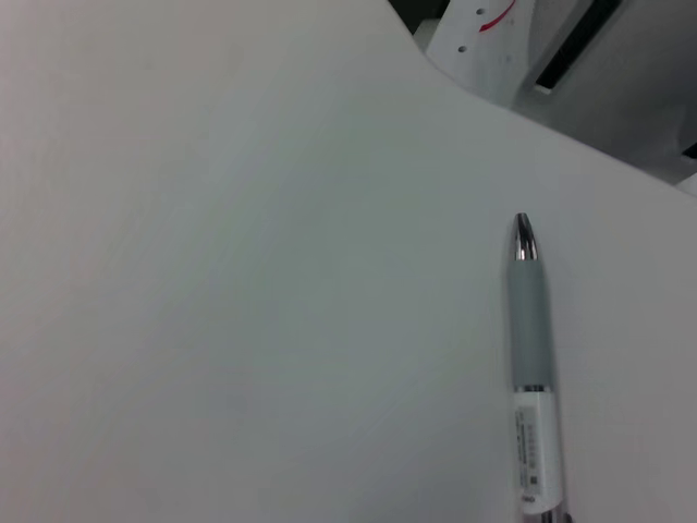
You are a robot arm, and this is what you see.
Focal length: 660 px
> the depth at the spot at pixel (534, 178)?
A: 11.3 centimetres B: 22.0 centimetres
B
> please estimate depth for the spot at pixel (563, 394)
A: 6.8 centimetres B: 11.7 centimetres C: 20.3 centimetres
C
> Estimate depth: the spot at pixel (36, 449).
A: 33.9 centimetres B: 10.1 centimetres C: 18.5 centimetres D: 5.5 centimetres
C
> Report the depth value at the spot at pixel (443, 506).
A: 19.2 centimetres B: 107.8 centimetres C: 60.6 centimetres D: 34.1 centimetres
A
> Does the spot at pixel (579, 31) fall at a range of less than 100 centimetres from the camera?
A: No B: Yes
B
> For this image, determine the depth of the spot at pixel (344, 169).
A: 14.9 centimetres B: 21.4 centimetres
B
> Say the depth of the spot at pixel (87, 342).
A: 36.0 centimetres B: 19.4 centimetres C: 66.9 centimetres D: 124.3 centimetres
B
